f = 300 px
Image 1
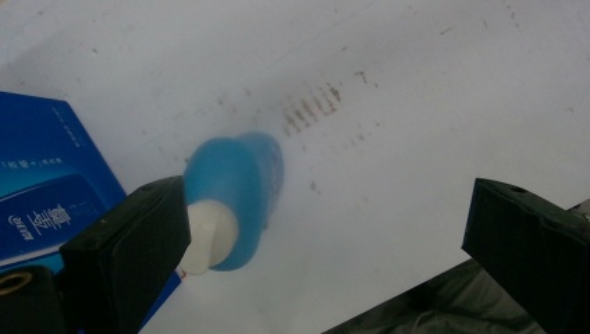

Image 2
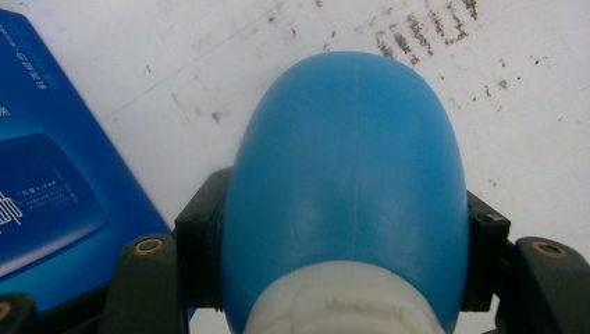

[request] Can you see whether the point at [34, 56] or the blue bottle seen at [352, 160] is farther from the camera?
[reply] The point at [34, 56].
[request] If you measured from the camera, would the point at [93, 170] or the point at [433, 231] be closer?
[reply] The point at [433, 231].
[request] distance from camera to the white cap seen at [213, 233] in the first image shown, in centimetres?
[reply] Around 14.8 cm.
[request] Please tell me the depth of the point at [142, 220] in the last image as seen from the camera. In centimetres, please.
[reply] Around 22.5 cm.
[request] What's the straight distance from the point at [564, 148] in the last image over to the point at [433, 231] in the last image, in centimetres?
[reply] Around 20.6 cm.
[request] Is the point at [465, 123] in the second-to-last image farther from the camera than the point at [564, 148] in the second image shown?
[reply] Yes.
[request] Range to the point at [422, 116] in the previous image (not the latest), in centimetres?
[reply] Around 32.6 cm.
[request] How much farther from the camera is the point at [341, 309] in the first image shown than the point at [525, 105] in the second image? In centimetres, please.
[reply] 16.0 cm.
